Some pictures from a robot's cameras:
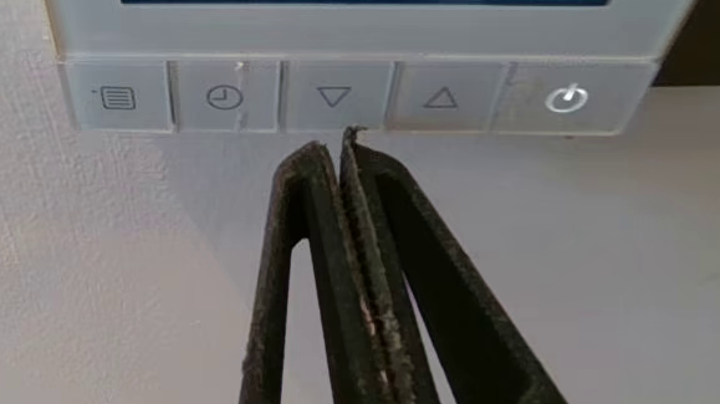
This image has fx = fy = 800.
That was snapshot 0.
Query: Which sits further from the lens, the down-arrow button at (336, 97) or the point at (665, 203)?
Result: That's the point at (665, 203).
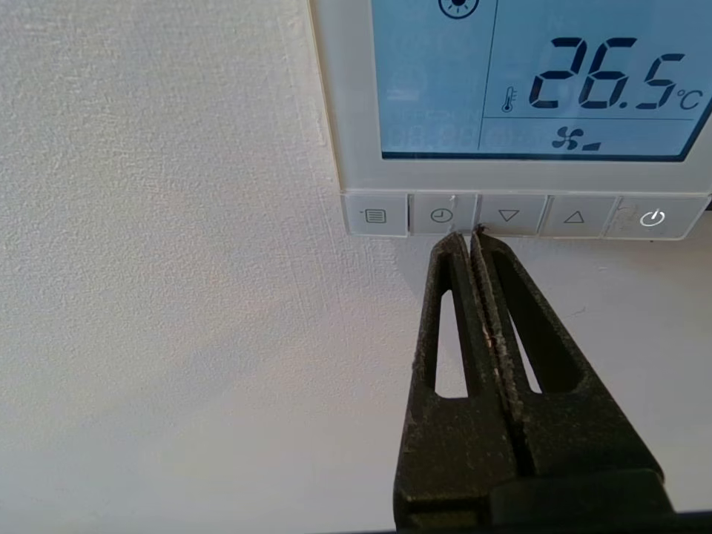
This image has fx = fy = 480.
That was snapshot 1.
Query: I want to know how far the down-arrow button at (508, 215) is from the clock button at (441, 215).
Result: It comes to 1.6 cm.
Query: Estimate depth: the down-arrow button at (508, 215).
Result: It's 11.2 cm away.
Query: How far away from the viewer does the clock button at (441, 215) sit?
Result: Approximately 11.4 cm.
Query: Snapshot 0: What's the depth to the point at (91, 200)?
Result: The camera is 16.3 cm from the point at (91, 200).
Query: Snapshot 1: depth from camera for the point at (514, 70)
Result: Close to 8.7 cm.
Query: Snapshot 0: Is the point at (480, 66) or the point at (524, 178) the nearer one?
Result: the point at (480, 66)
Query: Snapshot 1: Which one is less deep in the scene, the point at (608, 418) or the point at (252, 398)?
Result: It looks like the point at (608, 418) is nearer.
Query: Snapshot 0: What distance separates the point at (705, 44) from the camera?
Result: That's 13.1 cm.
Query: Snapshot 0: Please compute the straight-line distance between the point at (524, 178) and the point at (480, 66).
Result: 6.5 cm or so.
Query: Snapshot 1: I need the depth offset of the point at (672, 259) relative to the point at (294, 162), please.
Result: The gap is 2.2 cm.
